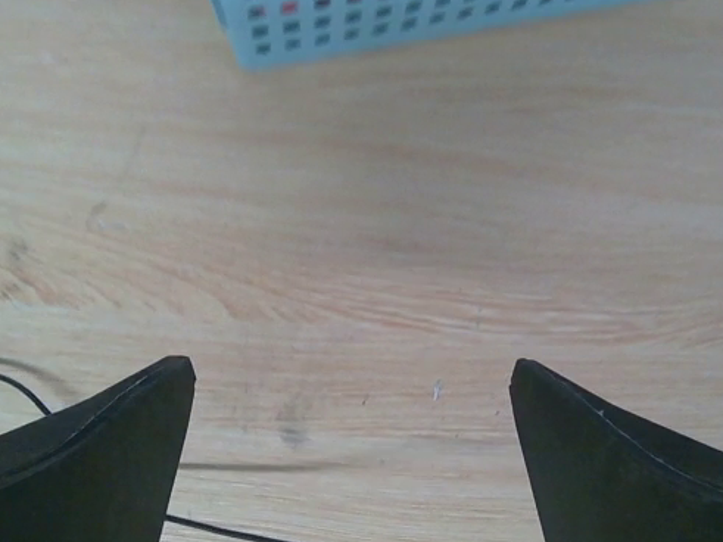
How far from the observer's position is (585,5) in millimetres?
321

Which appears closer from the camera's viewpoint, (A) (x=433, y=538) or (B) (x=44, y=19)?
(A) (x=433, y=538)

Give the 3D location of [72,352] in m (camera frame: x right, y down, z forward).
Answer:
(-0.141, 0.040, 0.280)

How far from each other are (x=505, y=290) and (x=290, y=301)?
4.32 inches

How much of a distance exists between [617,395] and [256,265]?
195 millimetres

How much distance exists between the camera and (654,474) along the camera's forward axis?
0.245 feet

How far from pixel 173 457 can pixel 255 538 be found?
16.0cm

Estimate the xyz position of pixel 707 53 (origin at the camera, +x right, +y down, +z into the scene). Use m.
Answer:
(0.195, -0.122, 0.327)

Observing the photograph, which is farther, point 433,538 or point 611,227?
point 611,227

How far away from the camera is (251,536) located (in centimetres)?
26.8

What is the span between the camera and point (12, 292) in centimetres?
28.4

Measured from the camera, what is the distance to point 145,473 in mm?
115

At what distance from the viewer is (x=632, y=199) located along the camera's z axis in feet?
1.014

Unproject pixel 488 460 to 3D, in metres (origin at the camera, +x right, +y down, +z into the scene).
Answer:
(0.063, 0.094, 0.280)

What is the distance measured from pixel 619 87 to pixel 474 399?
0.189 meters

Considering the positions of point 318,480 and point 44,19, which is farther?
point 44,19

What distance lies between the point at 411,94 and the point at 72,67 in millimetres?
178

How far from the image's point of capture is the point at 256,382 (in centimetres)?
28.2

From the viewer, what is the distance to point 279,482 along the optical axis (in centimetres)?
27.4

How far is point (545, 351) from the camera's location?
0.292 m

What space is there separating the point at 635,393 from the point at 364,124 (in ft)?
0.649
